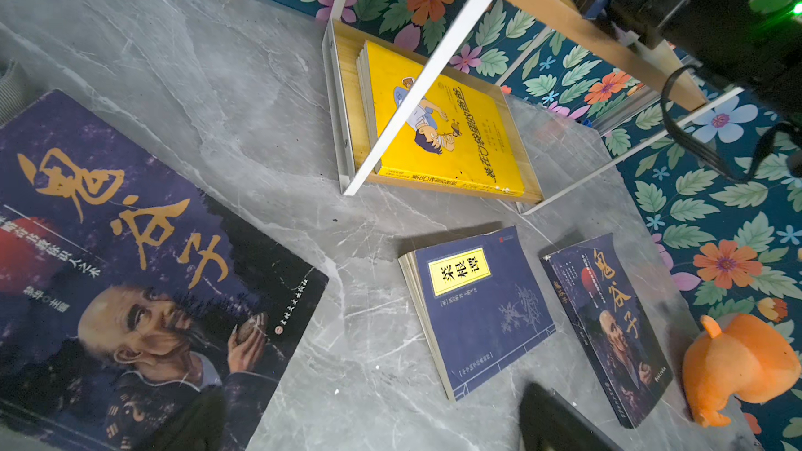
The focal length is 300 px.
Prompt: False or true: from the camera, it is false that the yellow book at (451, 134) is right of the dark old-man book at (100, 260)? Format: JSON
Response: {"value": "false"}

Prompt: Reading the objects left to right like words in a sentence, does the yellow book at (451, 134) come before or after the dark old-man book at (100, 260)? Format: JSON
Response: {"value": "after"}

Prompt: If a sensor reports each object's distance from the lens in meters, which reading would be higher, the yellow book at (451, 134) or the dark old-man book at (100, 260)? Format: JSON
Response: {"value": "the yellow book"}

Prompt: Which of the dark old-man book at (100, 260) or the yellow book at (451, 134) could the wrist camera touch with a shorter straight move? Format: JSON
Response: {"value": "the dark old-man book"}

